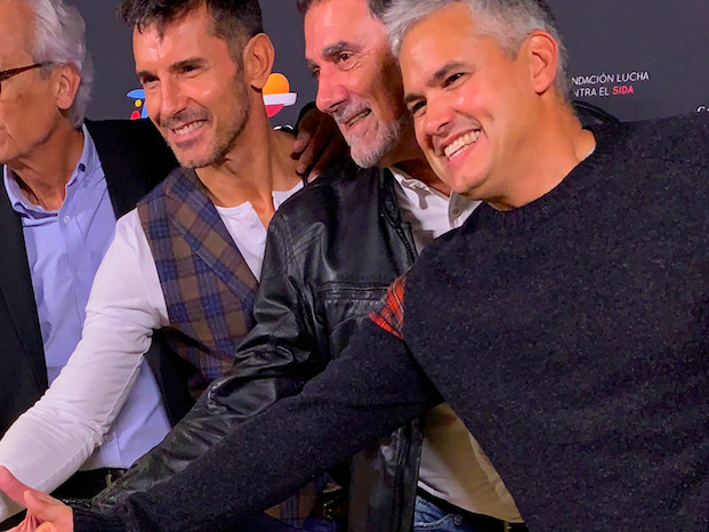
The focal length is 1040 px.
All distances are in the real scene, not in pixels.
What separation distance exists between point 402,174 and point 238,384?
452mm

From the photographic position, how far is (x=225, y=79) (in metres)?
1.95

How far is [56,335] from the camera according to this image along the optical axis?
2.32 meters

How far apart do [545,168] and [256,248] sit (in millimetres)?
715

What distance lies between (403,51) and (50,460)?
105cm

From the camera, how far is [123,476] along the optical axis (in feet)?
5.42

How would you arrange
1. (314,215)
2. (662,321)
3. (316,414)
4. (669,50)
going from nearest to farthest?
1. (662,321)
2. (316,414)
3. (314,215)
4. (669,50)

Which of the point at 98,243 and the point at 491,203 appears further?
the point at 98,243

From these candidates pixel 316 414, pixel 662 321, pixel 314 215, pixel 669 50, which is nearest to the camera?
pixel 662 321

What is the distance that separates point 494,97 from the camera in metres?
1.39

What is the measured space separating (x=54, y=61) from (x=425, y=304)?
4.27ft

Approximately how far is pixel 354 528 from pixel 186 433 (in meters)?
0.32

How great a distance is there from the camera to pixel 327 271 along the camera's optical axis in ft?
5.63

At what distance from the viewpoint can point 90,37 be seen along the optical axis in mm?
2713

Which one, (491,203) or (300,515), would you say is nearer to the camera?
(491,203)

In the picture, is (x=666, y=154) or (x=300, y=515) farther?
(x=300, y=515)

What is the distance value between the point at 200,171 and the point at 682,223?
1.00 metres

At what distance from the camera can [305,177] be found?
1957 mm

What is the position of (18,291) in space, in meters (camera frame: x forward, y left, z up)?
(2.26, 0.74, -0.06)

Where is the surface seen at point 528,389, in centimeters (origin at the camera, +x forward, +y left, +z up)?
(132, -22, -16)

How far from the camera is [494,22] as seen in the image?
1.41 metres

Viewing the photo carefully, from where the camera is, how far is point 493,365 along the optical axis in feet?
4.42

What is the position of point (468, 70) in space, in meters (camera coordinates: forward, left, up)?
(1.40, -0.15, 0.26)
